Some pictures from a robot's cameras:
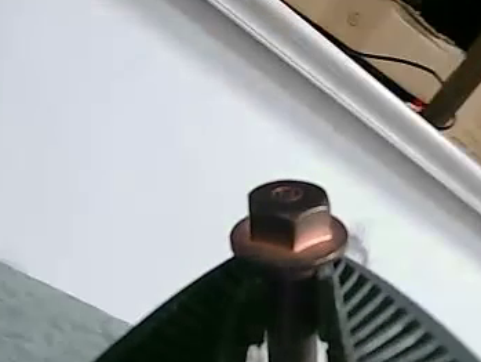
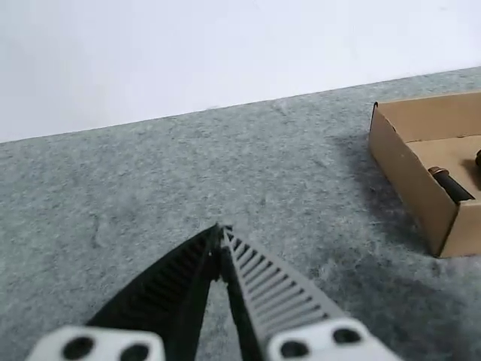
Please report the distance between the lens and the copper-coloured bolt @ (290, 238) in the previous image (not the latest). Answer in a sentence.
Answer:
In camera coordinates, the copper-coloured bolt @ (290, 238) in the previous image (not the latest) has a depth of 11.3 centimetres.
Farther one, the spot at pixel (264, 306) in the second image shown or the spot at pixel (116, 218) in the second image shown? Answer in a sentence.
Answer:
In terms of distance to the camera, between the spot at pixel (264, 306) in the second image shown and the spot at pixel (116, 218) in the second image shown the larger belongs to the spot at pixel (116, 218) in the second image shown.
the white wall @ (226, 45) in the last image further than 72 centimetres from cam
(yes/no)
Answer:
no
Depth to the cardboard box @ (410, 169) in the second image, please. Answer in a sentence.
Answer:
The cardboard box @ (410, 169) in the second image is at a depth of 26.4 centimetres.
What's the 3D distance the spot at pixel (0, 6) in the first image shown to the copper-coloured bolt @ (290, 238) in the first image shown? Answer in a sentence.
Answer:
The 3D distance between the spot at pixel (0, 6) in the first image shown and the copper-coloured bolt @ (290, 238) in the first image shown comes to 36.0 centimetres.
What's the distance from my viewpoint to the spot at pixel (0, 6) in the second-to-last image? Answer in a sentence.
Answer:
Measured from the camera, the spot at pixel (0, 6) in the second-to-last image is 41.3 centimetres away.
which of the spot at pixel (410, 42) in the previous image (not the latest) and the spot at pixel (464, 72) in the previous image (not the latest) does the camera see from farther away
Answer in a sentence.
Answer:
From the camera's viewpoint, the farther of the spot at pixel (410, 42) in the previous image (not the latest) and the spot at pixel (464, 72) in the previous image (not the latest) is the spot at pixel (464, 72) in the previous image (not the latest).
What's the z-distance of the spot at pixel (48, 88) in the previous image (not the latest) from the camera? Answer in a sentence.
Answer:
The camera is separated from the spot at pixel (48, 88) in the previous image (not the latest) by 43.4 centimetres.
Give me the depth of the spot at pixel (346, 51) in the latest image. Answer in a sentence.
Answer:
The range from the camera to the spot at pixel (346, 51) in the latest image is 44.0 centimetres.
